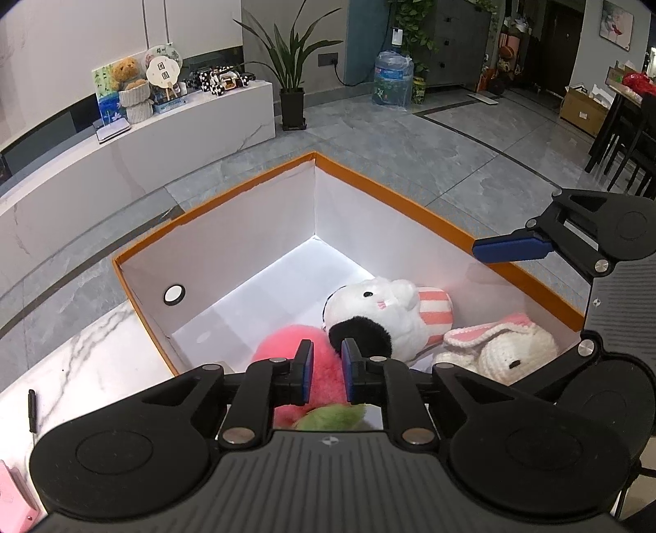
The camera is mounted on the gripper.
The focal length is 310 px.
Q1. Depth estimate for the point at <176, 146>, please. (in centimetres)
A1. 109.9 centimetres, roughly.

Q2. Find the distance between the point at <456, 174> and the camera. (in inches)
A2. Roughly 50.5 inches from the viewpoint.

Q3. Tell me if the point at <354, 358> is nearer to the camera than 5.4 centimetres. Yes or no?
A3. no

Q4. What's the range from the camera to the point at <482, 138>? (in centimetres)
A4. That's 163.0 centimetres.

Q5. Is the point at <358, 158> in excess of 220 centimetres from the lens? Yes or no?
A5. no

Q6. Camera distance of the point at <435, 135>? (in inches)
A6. The depth is 62.0 inches.

